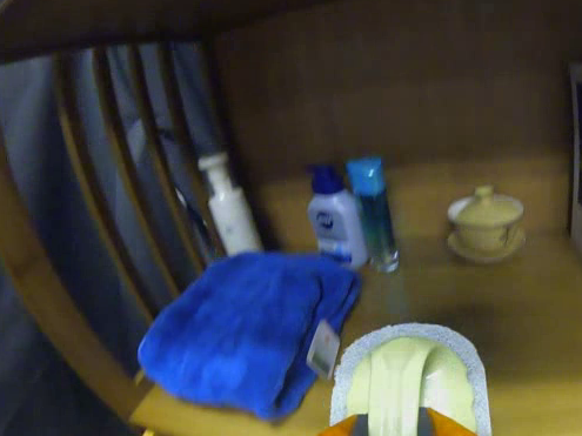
Point to a blue towel, then give the depth in cm.
246,326, 31cm
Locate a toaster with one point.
I can't see the toaster here.
Tell me if pixel 529,230 is nearer to the camera than 84cm. Answer yes or no.
Yes.
